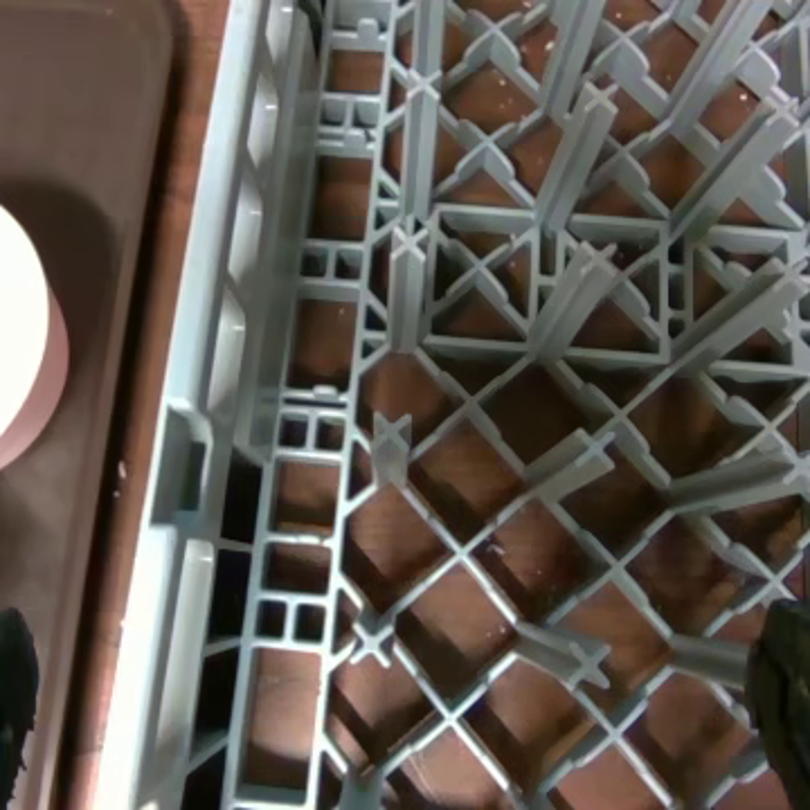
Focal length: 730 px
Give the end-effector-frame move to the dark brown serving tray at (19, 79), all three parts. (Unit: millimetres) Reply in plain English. In gripper coordinates, the offset from the fingertips to the dark brown serving tray is 162 mm to the left, 67 mm up and 279 mm forward.
